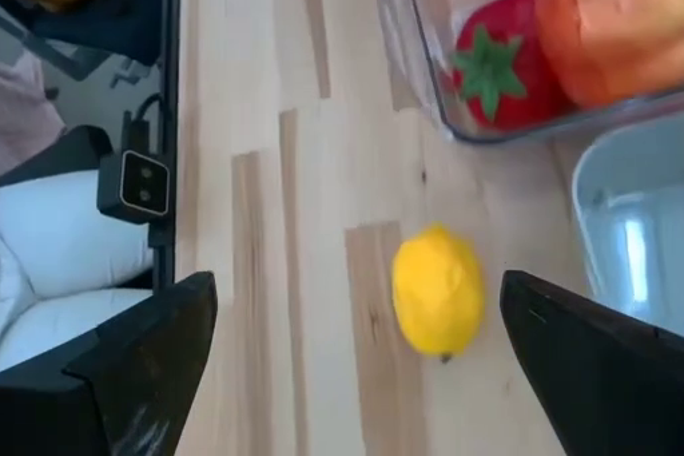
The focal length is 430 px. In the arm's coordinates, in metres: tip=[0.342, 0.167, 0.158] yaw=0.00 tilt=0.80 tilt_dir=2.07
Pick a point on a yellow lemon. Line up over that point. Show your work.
Yellow lemon: at (437, 274)
Where the gripper would land: (446, 328)
Offset right in the picture ≈ -0.001 m
Offset up in the picture ≈ 0.026 m
Picture right, in the arm's axes = (cos(yaw), sin(yaw)) = (cos(0.00), sin(0.00)) = (1.000, 0.000)
Picture up, in the arm's axes = (-sin(yaw), cos(yaw)) = (0.000, 1.000)
Move = offset right × picture right + offset up × picture up = -0.001 × (1.000, 0.000) + 0.026 × (0.000, 1.000) = (-0.001, 0.026) m
New position = tip + move = (0.342, 0.167) + (-0.001, 0.026) = (0.341, 0.193) m
Length of the move = √((-0.001)² + 0.026²) = 0.026 m
Lined up before moving (within 0.02 m)? 0.026 ≥ 0.02, so no
